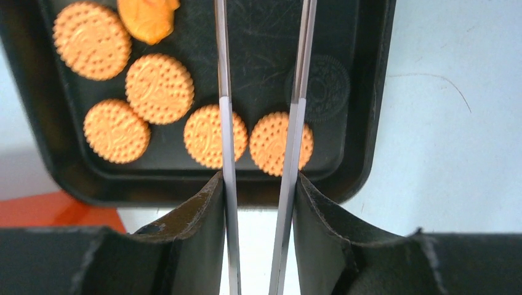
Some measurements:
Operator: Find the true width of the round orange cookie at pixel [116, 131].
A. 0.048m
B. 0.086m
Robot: A
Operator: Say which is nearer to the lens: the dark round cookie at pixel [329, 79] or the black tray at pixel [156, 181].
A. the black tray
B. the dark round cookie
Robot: B
